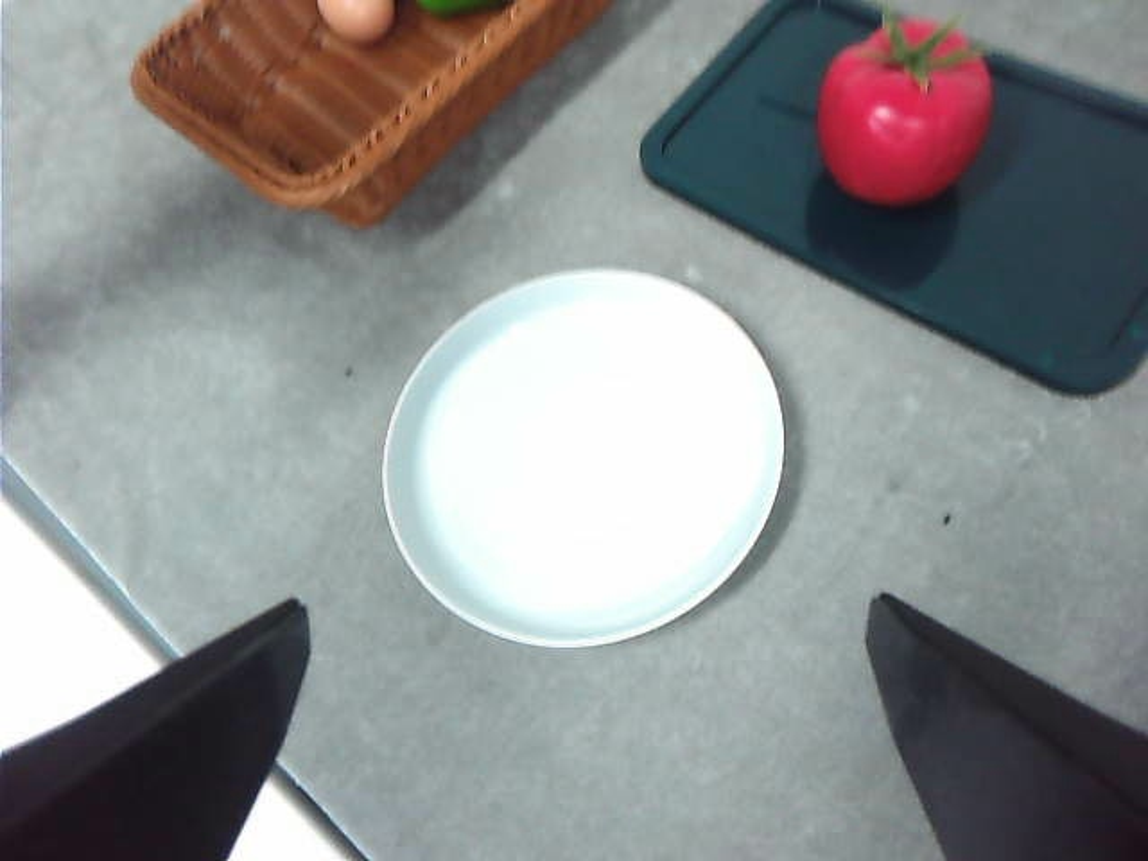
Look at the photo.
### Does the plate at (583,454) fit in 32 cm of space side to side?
yes

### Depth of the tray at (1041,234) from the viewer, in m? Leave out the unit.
0.389

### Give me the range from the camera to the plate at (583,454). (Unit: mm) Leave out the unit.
384

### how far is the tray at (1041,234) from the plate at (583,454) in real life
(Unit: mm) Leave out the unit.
243

